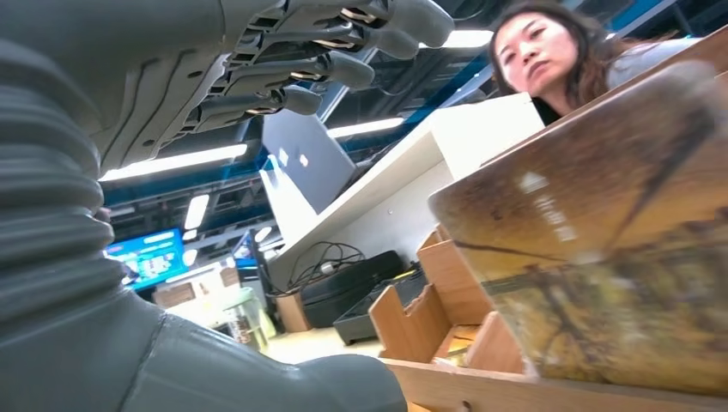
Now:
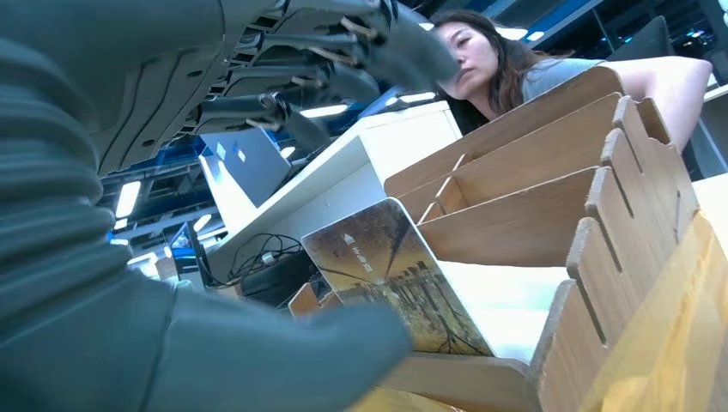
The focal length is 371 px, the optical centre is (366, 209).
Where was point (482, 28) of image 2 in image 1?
[559, 18]
